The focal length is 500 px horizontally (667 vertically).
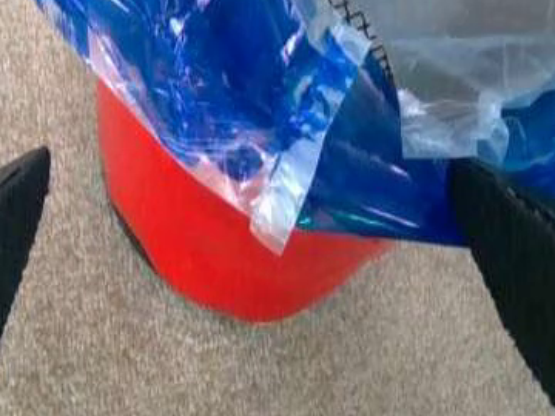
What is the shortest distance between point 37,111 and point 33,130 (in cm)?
1.0

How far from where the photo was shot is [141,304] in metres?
0.28

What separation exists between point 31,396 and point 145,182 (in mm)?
100

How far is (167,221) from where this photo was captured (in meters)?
0.24

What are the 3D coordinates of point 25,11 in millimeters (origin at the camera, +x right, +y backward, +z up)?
(-170, -313, 100)

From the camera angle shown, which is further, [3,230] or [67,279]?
[67,279]

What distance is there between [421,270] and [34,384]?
245mm

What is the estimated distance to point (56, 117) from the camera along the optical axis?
11.62 inches

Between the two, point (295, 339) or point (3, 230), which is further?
point (295, 339)

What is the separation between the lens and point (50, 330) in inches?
9.94

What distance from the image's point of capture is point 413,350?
326mm

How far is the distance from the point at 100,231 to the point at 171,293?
49 millimetres

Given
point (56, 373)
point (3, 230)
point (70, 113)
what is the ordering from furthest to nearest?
point (70, 113)
point (56, 373)
point (3, 230)

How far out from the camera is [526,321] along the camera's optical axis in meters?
0.11

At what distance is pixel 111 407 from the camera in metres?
0.25

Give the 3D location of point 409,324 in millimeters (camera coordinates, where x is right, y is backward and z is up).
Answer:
(81, -332, -54)

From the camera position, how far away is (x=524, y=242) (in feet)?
0.34
